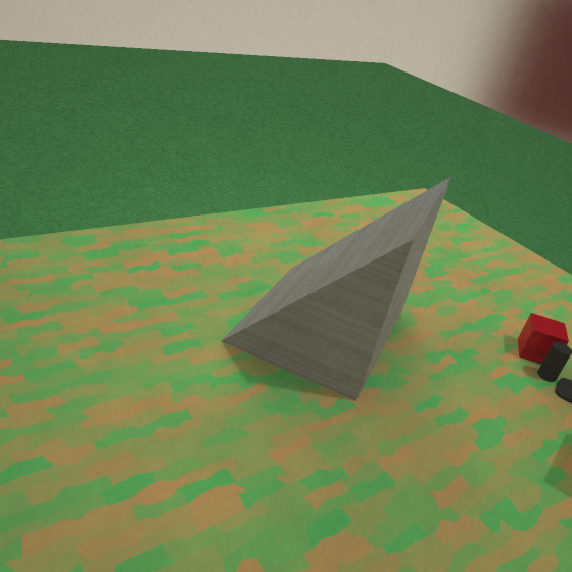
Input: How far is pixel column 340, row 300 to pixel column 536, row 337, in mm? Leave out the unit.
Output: 198
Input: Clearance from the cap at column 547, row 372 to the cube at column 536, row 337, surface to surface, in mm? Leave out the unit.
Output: 7
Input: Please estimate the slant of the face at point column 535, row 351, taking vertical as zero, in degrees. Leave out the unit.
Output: 0
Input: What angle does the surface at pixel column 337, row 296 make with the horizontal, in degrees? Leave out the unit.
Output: 90
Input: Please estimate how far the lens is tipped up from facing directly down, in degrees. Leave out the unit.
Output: 58
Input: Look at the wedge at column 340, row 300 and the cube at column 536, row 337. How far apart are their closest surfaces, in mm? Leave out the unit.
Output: 101
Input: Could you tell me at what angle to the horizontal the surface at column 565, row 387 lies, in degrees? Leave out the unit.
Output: 0
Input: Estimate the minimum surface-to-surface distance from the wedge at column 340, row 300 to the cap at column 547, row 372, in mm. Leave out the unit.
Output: 117
